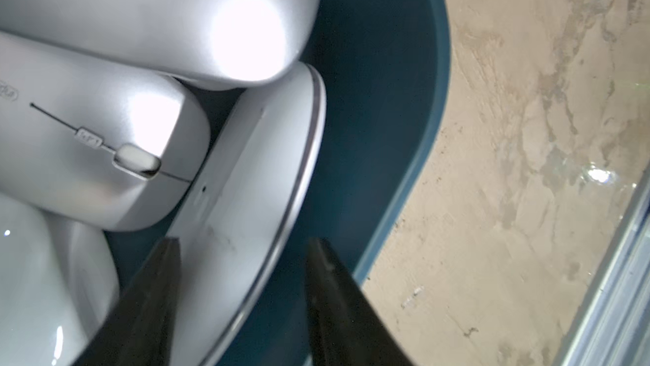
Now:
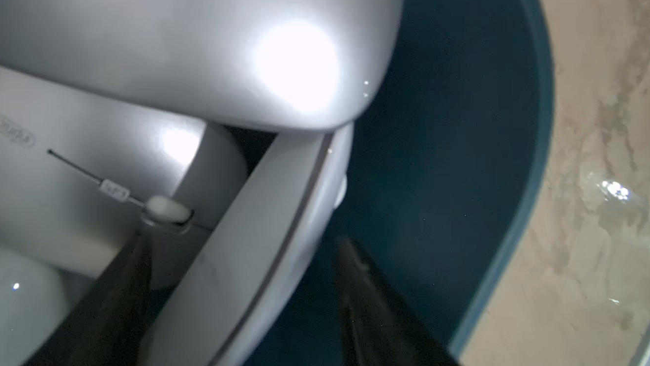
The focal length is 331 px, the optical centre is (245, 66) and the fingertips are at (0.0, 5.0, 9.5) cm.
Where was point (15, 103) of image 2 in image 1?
[2, 63]
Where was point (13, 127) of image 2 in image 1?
out of view
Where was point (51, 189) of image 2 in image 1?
[36, 139]
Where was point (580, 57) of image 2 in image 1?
[519, 30]
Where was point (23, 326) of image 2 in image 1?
[18, 265]
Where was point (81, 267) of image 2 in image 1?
[62, 208]
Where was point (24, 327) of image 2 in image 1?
[19, 265]
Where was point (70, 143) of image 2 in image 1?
[49, 97]
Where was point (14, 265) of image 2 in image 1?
[8, 209]
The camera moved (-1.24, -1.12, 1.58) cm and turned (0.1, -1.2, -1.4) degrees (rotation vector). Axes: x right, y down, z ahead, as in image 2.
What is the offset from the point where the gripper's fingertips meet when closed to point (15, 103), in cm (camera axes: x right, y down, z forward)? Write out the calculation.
Same point in image 1: (2, 63)
Lens distortion: small
Without the rotation = (2, 63) rotated by (-0.1, 1.2, 1.4) degrees = (13, 58)
Shift in y = 58 - 103 = -45 px
Pixels from centre = 58 - 66 = -8 px
Depth = (focal length · move down - pixels from centre · move ahead) / shift = (331 · (-1.12) - (-8) · 1.58) / (-45) = (-370.72 - (-12.64)) / (-45) = -358.08 / (-45) = 8.0 cm
Right of the camera = (x - centre x) · depth / focal length = (15 - 245) · 8.0 / 331 = -5.6 cm
Down from the camera = (y - centre y) · depth / focal length = (103 - 66) · 8.0 / 331 = 0.9 cm
Offset = (right, down, depth) - fingertips = (-5.6, 0.9, 8.0) - (0.0, 5.0, 9.5) = (-5.6, -4.1, -1.5) cm
Would the fingertips close on that exact spot? no
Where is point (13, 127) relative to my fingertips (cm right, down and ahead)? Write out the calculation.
Same point in image 1: out of view, so can't triangulate
Depth ≈ 8.1 cm
Right of the camera = (x - centre x) · depth / focal length = (13 - 245) · 8.1 / 331 = -5.7 cm
Down from the camera = (y - centre y) · depth / focal length = (127 - 66) · 8.1 / 331 = 1.5 cm
Offset = (right, down, depth) - fingertips = (-5.7, 1.5, 8.1) - (0.0, 5.0, 9.5) = (-5.7, -3.5, -1.4) cm
Would the fingertips close on that exact spot? no
